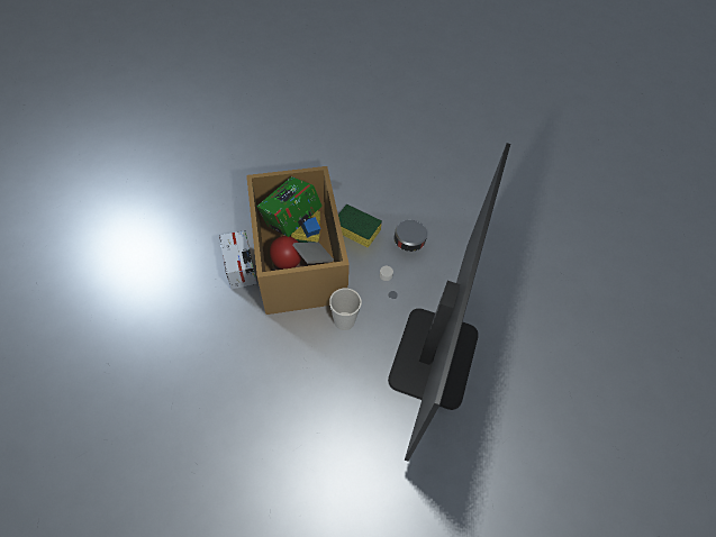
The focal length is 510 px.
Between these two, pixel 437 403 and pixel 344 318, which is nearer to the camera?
pixel 437 403

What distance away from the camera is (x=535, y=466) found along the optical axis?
105.9 cm

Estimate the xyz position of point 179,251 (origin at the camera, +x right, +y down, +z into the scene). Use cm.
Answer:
(-46.6, -4.6, 131.5)

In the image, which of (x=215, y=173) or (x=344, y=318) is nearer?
(x=344, y=318)

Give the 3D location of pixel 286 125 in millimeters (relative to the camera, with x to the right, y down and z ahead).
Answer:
(-226, -449, 1592)

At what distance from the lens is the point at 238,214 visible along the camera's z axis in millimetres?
1391

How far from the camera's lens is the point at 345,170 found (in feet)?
4.914

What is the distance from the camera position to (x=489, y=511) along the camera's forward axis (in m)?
1.007

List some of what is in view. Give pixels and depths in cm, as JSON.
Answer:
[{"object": "monitor", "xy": [417, 325], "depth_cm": 121.7}, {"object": "can", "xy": [410, 235], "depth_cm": 133.2}, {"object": "sponge", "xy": [359, 225], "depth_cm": 133.7}, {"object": "tile", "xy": [313, 252], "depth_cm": 116.4}]

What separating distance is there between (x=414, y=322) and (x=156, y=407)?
0.609 metres

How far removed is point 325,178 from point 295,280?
0.934 feet

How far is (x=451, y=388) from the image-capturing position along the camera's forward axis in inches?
44.66

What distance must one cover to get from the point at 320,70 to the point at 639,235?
1125 millimetres

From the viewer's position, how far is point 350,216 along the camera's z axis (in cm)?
135.2

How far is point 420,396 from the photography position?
3.678 feet

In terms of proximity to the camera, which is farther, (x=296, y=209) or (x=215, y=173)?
(x=215, y=173)

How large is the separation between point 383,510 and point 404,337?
0.377 meters

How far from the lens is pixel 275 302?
118.6 cm
